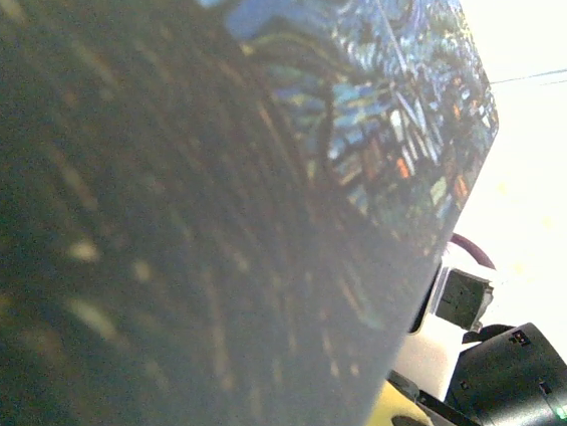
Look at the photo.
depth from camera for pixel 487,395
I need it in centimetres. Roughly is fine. It's roughly 22 cm from the lens.
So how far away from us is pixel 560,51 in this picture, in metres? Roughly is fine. Maybe 0.70 m.
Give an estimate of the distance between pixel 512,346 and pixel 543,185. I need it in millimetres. About 608 mm apart.
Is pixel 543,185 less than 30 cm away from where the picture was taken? no
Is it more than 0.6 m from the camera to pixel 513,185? yes
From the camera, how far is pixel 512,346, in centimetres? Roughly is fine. I'd say 23 cm.
